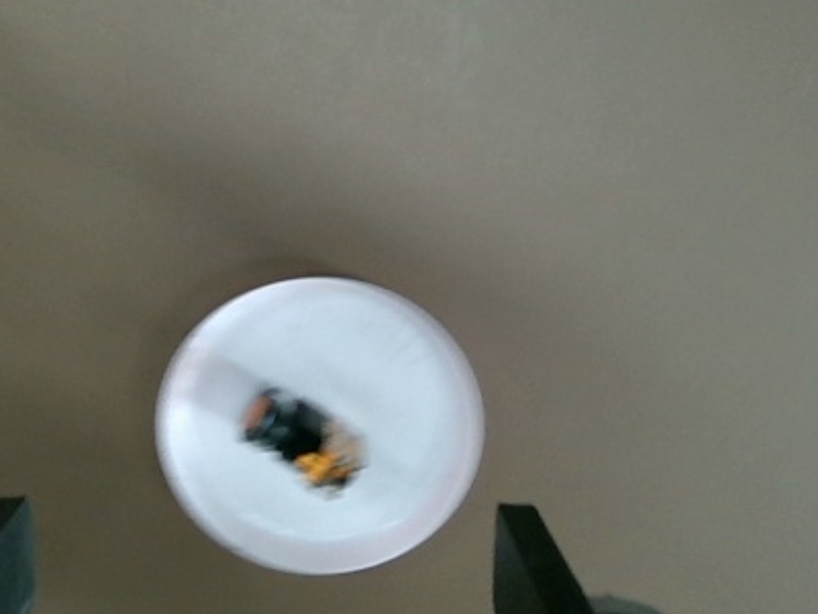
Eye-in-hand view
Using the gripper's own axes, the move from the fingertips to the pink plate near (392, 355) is 0.055 m to the right, 0.046 m down and 0.300 m forward.
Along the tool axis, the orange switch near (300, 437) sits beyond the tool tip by 0.272 m.
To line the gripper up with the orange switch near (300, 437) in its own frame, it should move 0.001 m to the right and 0.085 m down.
